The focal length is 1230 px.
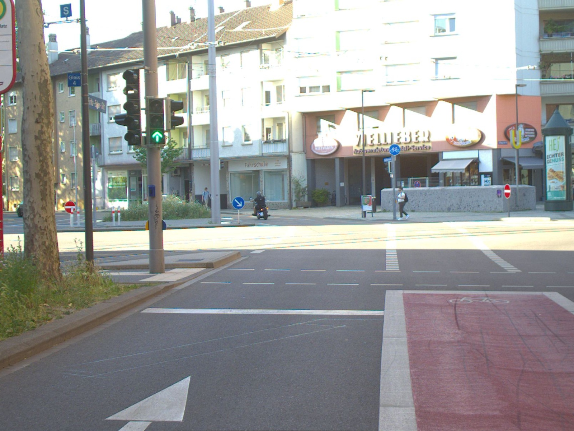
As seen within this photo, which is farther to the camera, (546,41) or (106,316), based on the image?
(546,41)

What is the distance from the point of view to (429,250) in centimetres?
2960

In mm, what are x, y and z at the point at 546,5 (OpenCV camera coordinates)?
(16612, -13332, 78924)

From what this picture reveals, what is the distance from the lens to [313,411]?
8.56 metres

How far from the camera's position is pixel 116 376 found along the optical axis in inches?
392

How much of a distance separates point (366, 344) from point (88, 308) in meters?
3.86

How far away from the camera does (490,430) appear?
7879 mm

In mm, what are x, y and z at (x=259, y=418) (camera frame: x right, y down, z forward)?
(-187, 1365, 8310)

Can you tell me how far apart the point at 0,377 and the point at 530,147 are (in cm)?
7042

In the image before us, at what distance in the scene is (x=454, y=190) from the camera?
70621 millimetres

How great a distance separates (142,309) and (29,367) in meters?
5.00

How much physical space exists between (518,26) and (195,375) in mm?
69094

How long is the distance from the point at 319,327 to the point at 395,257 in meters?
13.4

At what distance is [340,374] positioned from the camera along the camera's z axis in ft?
33.5

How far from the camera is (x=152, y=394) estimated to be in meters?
9.09

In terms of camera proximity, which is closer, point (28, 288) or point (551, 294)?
point (28, 288)

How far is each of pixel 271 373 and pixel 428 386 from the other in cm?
132

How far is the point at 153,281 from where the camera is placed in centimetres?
1936

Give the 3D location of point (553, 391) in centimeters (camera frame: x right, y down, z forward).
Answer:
(202, 132, 936)

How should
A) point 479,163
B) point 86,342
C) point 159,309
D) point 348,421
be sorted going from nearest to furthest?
point 348,421, point 86,342, point 159,309, point 479,163

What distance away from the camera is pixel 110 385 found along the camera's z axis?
31.6 feet

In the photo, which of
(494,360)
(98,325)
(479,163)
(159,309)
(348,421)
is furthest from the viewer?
(479,163)

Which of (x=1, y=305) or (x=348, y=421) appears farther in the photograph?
(x=1, y=305)
